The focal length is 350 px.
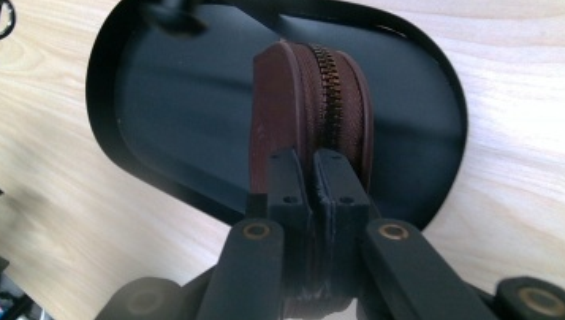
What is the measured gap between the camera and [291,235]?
79mm

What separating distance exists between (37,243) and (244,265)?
0.41m

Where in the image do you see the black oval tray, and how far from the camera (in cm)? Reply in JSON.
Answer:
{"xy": [445, 84], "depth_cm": 19.8}

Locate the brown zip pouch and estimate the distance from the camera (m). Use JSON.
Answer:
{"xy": [310, 114], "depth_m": 0.127}

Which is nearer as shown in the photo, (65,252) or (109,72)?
(109,72)

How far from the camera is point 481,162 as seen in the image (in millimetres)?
193

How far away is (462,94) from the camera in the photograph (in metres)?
0.18

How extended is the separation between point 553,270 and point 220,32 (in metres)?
0.26

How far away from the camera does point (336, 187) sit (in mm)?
86

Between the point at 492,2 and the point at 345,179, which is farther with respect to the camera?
the point at 492,2

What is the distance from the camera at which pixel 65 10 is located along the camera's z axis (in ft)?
1.15

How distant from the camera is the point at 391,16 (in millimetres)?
196

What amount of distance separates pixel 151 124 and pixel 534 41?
27.4 cm

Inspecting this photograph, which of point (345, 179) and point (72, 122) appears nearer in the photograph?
point (345, 179)

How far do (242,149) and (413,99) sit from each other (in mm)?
122

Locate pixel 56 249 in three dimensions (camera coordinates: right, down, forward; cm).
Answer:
(-23.5, 9.3, 35.0)

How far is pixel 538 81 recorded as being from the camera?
0.597ft

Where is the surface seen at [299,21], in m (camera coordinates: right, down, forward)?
(0.012, -0.095, 0.236)

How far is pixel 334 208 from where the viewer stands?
7.9cm
